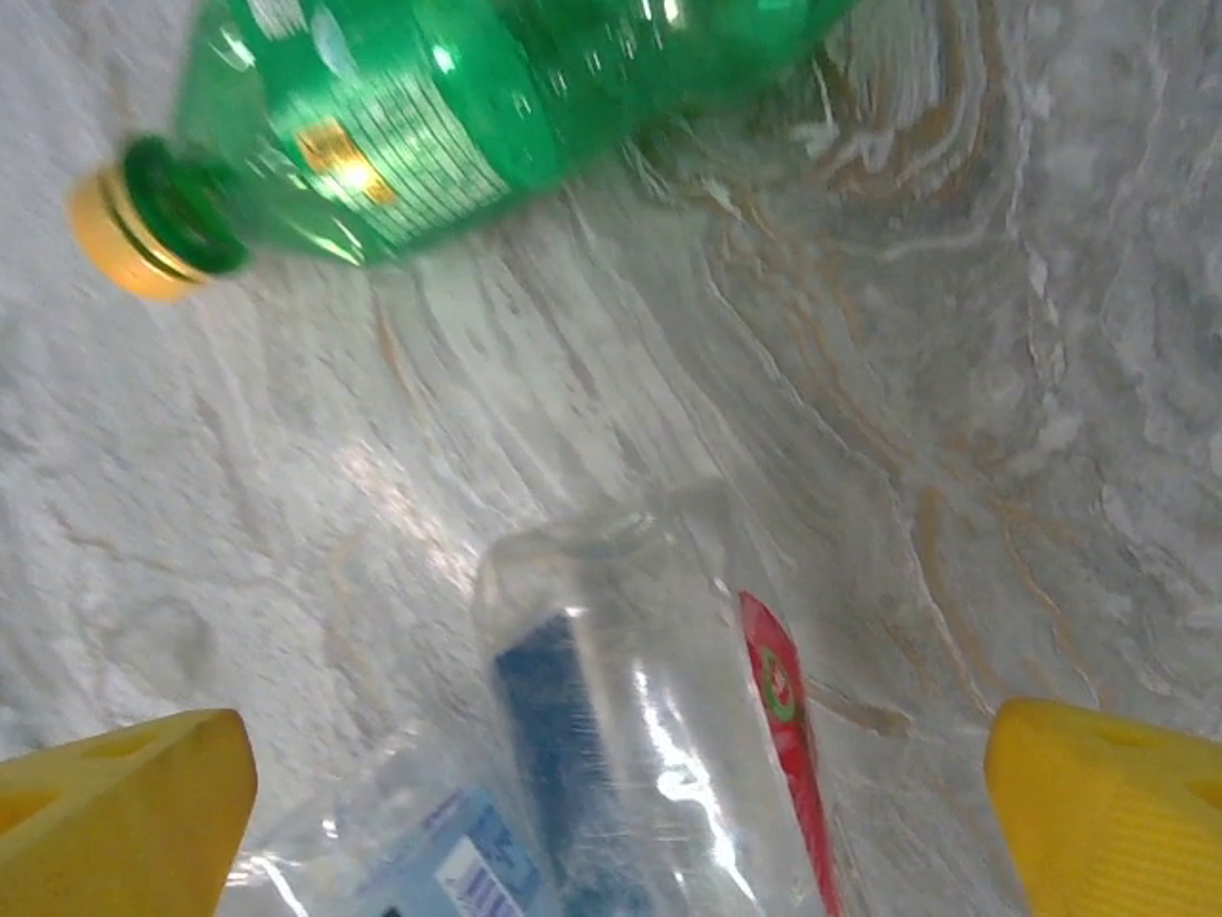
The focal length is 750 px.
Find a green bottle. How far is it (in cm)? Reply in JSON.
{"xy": [440, 96], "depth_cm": 11.8}
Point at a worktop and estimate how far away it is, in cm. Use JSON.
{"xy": [917, 287], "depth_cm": 15.3}
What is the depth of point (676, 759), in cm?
16.0
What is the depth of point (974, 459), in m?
0.152
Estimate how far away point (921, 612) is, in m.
0.156
